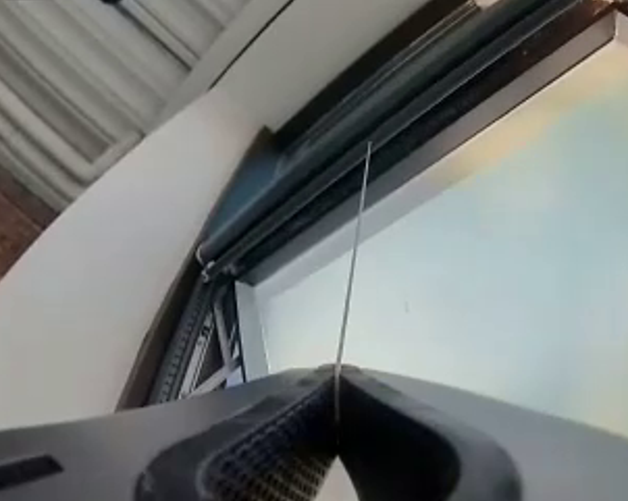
(1) Find the depth of pixel 618,331.
Solution: 24.1 cm or so.
(2) Estimate how far pixel 564,227 lies from pixel 277,146 in the physical scene.
Solution: It comes to 102.7 cm.
(3) What is the depth value of pixel 277,146?
Solution: Approximately 115.3 cm.
(4) How far from the camera would you say pixel 121,183 is?
Solution: 61.1 cm from the camera.
(5) Depth reading at pixel 622,344?
Solution: Somewhere near 23.5 cm.
(6) Give me the range from the camera to pixel 564,227.
Solution: Pixel 564,227 sits about 30.1 cm away.
